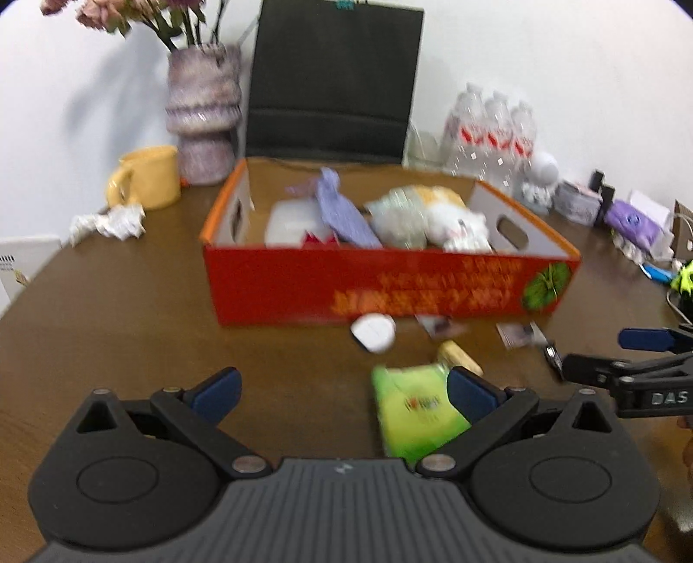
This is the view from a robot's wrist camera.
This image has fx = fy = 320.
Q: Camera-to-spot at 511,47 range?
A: 458 mm
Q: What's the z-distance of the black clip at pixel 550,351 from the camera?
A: 235 mm
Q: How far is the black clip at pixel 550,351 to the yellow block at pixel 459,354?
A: 105 mm
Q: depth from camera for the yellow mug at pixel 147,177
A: 375 mm
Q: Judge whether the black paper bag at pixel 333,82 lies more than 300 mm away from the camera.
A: yes
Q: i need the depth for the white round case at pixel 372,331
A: 231 mm
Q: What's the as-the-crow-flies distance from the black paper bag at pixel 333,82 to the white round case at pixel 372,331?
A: 393 mm
